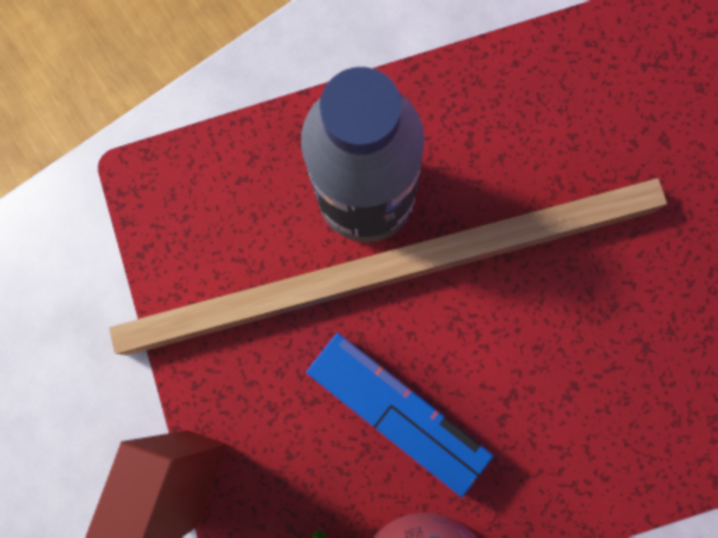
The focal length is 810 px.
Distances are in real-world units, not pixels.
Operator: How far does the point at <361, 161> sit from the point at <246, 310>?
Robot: 0.121 m.
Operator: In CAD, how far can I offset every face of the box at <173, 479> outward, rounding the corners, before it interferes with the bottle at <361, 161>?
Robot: 0.122 m.
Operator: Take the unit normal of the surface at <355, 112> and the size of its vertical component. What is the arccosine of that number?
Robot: 0 deg.
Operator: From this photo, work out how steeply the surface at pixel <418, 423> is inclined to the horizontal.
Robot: 0 deg.
